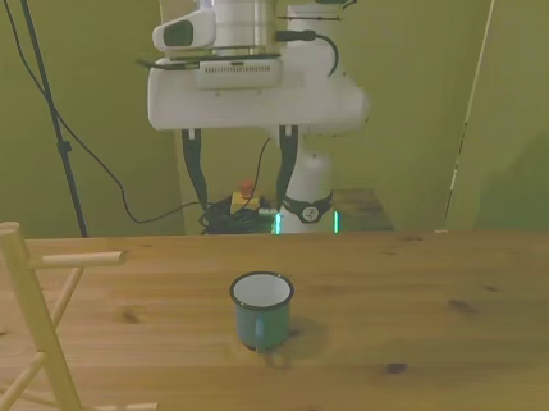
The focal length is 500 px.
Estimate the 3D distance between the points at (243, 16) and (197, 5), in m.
0.052
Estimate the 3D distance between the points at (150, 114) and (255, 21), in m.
0.143
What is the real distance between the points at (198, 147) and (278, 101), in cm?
9.9
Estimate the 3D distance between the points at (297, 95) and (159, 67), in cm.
14.7
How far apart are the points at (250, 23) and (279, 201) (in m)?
0.189
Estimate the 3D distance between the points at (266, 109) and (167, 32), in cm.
12.6
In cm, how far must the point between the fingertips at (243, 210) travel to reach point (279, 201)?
4.5
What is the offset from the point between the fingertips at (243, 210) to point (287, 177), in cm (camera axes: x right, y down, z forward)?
4.9, -3.5, -2.5
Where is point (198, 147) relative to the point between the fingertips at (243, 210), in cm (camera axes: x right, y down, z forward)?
-5.1, -6.5, -3.7
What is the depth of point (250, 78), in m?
0.531
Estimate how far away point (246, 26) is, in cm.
48.8
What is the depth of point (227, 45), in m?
0.496
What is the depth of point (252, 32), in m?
0.492
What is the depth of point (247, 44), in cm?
49.5
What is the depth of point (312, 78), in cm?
52.9
